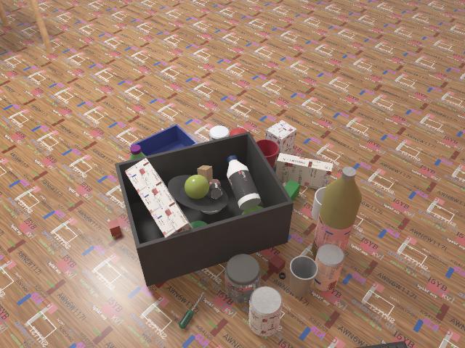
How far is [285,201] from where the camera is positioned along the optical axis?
112.2 cm

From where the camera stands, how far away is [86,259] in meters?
1.18

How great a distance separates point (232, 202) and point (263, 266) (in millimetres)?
238

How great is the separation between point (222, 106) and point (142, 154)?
50.0 cm

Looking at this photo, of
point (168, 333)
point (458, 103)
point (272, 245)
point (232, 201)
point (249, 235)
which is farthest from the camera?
point (458, 103)

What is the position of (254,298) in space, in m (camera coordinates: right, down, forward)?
(0.050, 0.280, 0.974)

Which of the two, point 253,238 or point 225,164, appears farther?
point 225,164

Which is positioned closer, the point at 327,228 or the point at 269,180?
the point at 327,228

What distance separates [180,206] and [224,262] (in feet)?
0.78

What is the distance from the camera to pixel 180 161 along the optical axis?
1.26 meters

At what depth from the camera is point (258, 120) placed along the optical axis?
1600mm

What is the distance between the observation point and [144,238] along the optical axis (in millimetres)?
1220

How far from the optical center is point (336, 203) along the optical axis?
3.283 feet

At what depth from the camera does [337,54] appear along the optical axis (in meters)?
1.94

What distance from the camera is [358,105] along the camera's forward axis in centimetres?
166.6

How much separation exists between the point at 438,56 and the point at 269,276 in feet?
4.52

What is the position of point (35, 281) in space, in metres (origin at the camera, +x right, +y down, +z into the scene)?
(-0.511, 0.281, 1.128)
